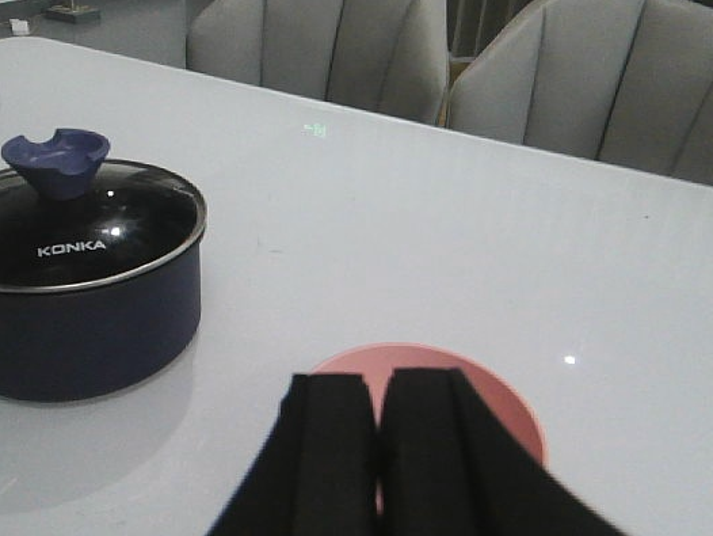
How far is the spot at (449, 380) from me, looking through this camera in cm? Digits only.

11.2

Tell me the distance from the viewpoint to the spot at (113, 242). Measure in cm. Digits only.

41.2

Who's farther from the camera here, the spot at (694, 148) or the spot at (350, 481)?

spot at (694, 148)

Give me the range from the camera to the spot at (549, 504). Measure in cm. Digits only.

7.8

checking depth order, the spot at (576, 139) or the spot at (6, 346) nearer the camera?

spot at (6, 346)

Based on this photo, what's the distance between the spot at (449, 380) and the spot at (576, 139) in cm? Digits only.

106.3

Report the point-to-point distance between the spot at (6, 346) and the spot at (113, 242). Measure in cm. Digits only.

8.2

